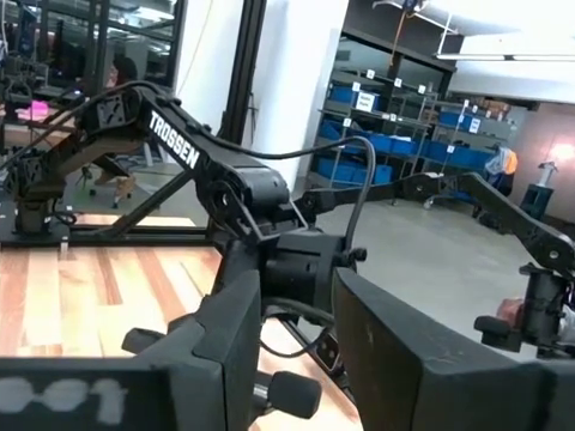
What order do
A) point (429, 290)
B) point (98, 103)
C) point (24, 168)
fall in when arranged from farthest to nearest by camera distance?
point (429, 290) > point (24, 168) > point (98, 103)

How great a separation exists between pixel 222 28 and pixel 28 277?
3656 millimetres

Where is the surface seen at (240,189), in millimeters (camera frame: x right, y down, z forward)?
(-44, -23, 353)

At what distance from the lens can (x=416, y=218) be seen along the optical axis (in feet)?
17.955

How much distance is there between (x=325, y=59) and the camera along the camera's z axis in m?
4.833

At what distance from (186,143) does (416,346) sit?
14.91 inches

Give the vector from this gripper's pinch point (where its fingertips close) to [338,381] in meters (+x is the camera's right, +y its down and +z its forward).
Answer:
(0.063, 0.201, 0.409)

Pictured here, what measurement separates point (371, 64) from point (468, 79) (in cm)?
146.4

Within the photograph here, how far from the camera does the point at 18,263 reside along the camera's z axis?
0.617 meters

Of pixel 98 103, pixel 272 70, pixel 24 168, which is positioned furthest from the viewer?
pixel 272 70

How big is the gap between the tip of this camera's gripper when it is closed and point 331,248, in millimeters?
211

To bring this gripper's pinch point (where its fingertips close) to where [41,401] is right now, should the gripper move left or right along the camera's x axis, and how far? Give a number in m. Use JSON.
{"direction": "left", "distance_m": 0.026}

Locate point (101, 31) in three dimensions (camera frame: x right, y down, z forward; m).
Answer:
(-1.802, -1.776, 3.633)

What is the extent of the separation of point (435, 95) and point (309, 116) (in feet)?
6.654

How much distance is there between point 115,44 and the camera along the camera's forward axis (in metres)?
3.953

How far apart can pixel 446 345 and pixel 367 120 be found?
18.884 ft

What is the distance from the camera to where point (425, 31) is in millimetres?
5545

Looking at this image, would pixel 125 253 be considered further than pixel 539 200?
No

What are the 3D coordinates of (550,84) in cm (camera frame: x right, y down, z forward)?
(339.9, -170.1, 520.7)

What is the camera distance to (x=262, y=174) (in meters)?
0.381

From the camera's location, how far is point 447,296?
3.254 m

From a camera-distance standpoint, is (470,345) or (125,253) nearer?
(470,345)

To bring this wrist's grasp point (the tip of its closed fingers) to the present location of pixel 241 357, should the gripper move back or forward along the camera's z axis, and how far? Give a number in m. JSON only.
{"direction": "back", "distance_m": 0.042}

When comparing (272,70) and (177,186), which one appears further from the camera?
(272,70)

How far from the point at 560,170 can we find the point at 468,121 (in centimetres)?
129.1

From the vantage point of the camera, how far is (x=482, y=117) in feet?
18.288

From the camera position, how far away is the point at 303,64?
4.652m
